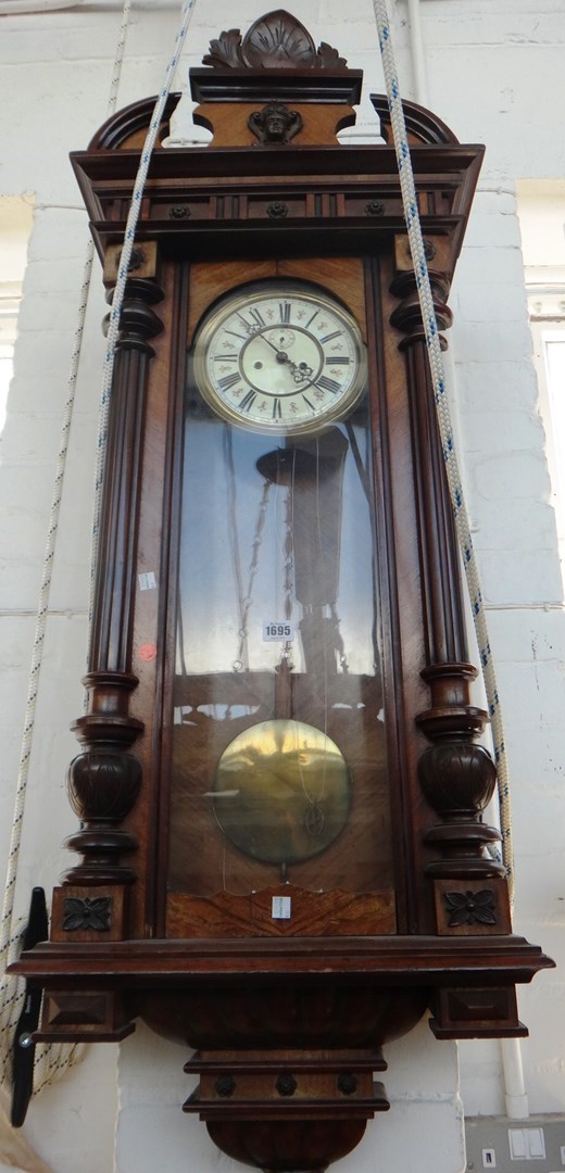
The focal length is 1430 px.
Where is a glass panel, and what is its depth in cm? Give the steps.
Location: (277, 665)
Endpoints: (271, 437), (277, 880)
Span in pixels = √((277 - 271)² + (880 - 437)²) = 443 px
Physical span ≈ 44.2 cm
Depth = focal length × physical span / span in pixels = 1430 × 44.2 / 443 = 142.7 cm
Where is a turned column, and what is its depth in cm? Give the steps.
Location: (447, 639)
Endpoints: (404, 244), (469, 920)
Span in pixels = √((469 - 404)² + (920 - 244)²) = 679 px
Physical span ≈ 65.0 cm
Depth = focal length × physical span / span in pixels = 1430 × 65.0 / 679 = 136.9 cm
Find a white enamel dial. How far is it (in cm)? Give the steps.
Location: (279, 357)
Endpoints: (193, 351), (364, 365)
Span in pixels = √((364 - 193)² + (365 - 351)²) = 172 px
Physical span ≈ 18.2 cm
Depth = focal length × physical span / span in pixels = 1430 × 18.2 / 172 = 151.3 cm
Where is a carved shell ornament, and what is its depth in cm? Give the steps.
Location: (272, 47)
Endpoints: (211, 46), (336, 49)
Span in pixels = √((336 - 211)² + (49 - 46)²) = 125 px
Physical span ≈ 14.2 cm
Depth = focal length × physical span / span in pixels = 1430 × 14.2 / 125 = 162.4 cm
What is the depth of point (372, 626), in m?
1.433
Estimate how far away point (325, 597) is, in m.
1.454
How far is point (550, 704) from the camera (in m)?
1.717
